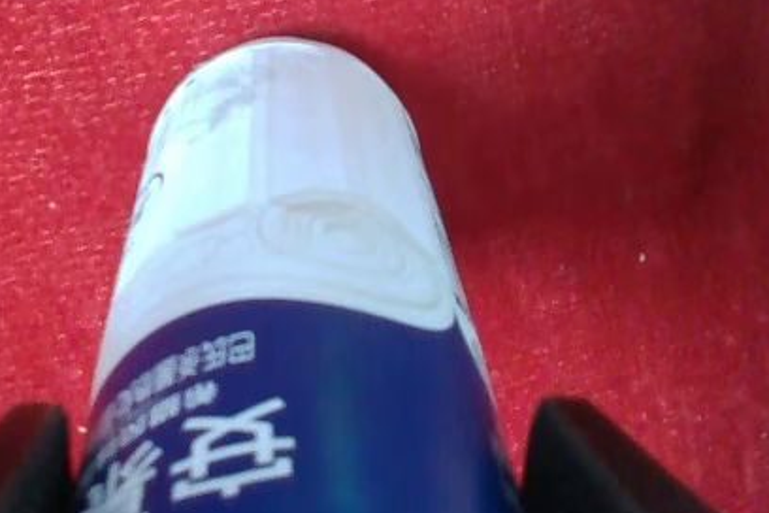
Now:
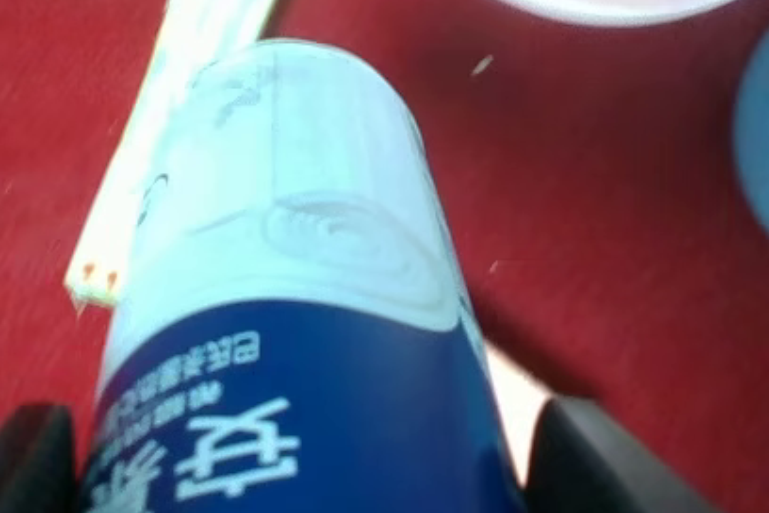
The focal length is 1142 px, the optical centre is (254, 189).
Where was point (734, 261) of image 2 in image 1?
out of view
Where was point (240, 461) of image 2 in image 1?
moved
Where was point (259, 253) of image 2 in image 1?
moved
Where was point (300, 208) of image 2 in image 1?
moved
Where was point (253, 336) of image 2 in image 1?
moved
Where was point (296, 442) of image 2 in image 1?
moved
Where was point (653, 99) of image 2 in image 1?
out of view
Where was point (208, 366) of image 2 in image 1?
moved
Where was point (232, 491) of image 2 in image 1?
moved
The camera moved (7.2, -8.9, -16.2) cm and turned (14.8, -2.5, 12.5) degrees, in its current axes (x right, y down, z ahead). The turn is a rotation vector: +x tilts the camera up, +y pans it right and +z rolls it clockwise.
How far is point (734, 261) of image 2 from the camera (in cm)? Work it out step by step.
Same point in image 1: out of view, so can't triangulate
Depth by eye: about 39.3 cm
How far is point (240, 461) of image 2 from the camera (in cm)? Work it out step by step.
Same point in image 1: it moved, so can't triangulate
Depth by eye: about 9.3 cm
